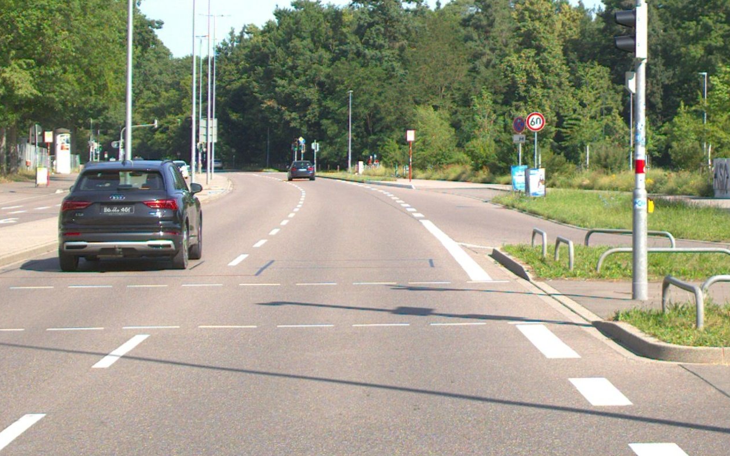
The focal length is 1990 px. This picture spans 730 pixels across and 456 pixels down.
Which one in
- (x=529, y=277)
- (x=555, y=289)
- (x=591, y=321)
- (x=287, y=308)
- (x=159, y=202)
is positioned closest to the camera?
(x=591, y=321)

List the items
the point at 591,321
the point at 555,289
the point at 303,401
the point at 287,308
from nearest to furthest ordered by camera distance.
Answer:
the point at 303,401
the point at 591,321
the point at 287,308
the point at 555,289

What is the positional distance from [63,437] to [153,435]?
0.48 metres

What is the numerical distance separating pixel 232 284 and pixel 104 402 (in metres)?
12.3

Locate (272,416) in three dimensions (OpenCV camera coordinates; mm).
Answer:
(-540, 1091, 11694)

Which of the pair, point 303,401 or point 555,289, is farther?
point 555,289

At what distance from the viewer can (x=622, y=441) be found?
415 inches

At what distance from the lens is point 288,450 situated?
33.8 ft

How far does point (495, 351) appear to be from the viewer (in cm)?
1565

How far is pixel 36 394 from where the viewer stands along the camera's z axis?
1288cm

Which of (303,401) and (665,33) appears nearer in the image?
(303,401)

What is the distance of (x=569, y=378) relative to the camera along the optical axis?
44.2 ft

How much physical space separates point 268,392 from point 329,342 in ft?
12.2

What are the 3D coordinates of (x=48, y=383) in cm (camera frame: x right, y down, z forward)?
(-215, 105, 1360)

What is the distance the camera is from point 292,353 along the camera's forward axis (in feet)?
51.3

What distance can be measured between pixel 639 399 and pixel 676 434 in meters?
1.51

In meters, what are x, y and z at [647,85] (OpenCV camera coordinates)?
(3.02, -1.51, 21.25)

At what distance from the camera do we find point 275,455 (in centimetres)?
1023

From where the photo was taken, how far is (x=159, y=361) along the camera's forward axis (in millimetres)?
15068

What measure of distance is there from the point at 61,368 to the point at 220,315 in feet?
17.2

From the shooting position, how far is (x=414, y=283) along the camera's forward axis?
80.8 ft

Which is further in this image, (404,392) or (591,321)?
(591,321)

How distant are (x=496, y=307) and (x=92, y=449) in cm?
1061
